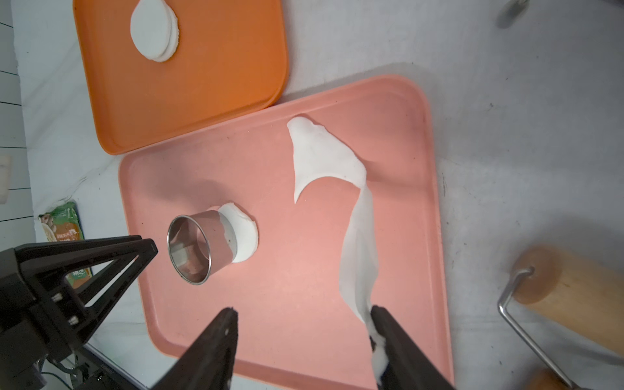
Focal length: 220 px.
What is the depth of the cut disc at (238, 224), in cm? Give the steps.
True size ≈ 6.0 cm
Endpoints: (233, 203), (248, 258)
Apparent size = √((248 - 233)² + (258 - 203)²) = 57 px
Depth = focal length × true size / apparent size = 220 × 6.0 / 57 = 23.2 cm
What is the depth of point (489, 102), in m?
0.153
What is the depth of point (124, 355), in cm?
36.9
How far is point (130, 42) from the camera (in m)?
0.284
